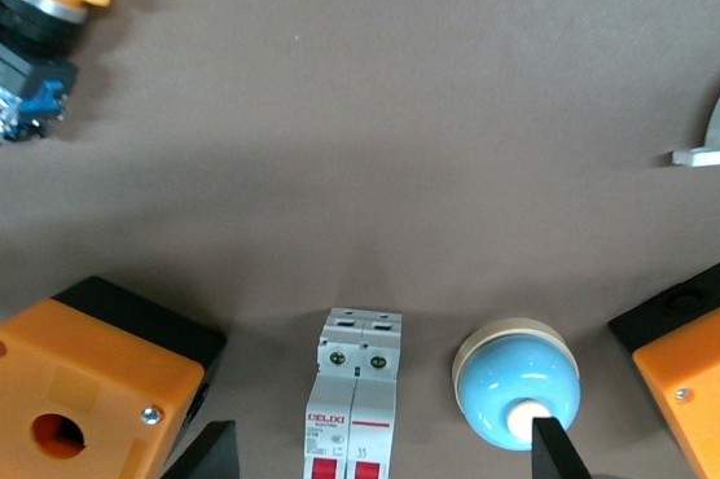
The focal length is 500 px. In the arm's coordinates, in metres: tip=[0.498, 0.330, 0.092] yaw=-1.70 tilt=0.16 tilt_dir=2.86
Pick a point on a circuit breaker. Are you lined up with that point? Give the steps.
Circuit breaker: pixel (352, 404)
Spot straight below the gripper: (394, 346)
Offset right in the image ≈ -0.015 m
Offset up in the image ≈ -0.014 m
Image right, in the arm's axes = (cos(yaw), sin(yaw)) = (cos(-1.70), sin(-1.70)) = (-0.129, -0.992)
Image up, in the arm's axes = (-sin(yaw), cos(yaw)) = (0.992, -0.129)
Move = offset right × image right + offset up × image up = -0.015 × (-0.129, -0.992) + (-0.014) × (0.992, -0.129) = (-0.012, 0.017) m
New position = tip + move = (0.498, 0.330) + (-0.012, 0.017) = (0.486, 0.347) m
Distance to move = √((-0.012)² + 0.017²) = 0.021 m
Lined up (within 0.02 m)? 0.021 ≥ 0.02, so no
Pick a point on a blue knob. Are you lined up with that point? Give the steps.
Blue knob: pixel (517, 386)
Spot straight below the gripper: (394, 346)
Offset right in the image ≈ 0.055 m
Offset up in the image ≈ -0.021 m
Image right, in the arm's axes = (cos(yaw), sin(yaw)) = (cos(-1.70), sin(-1.70)) = (-0.129, -0.992)
Image up, in the arm's axes = (-sin(yaw), cos(yaw)) = (0.992, -0.129)
Move = offset right × image right + offset up × image up = 0.055 × (-0.129, -0.992) + (-0.021) × (0.992, -0.129) = (-0.028, -0.052) m
New position = tip + move = (0.498, 0.330) + (-0.028, -0.052) = (0.470, 0.278) m
Distance to move = √((-0.028)² + (-0.052)²) = 0.059 m
Lined up (within 0.02 m)? 0.059 ≥ 0.02, so no
